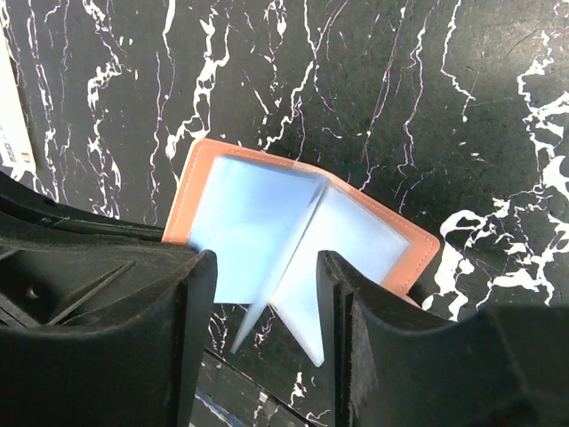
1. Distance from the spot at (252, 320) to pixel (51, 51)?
12.4 in
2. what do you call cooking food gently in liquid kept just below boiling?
simmering
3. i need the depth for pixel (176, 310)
3.7 in
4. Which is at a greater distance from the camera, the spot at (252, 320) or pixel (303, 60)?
the spot at (252, 320)
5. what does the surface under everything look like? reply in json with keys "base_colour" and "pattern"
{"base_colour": "black", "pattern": "white marble-like veins"}
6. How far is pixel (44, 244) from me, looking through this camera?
6.1 in
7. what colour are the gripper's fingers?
the gripper's fingers are black.
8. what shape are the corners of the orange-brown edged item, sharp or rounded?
rounded
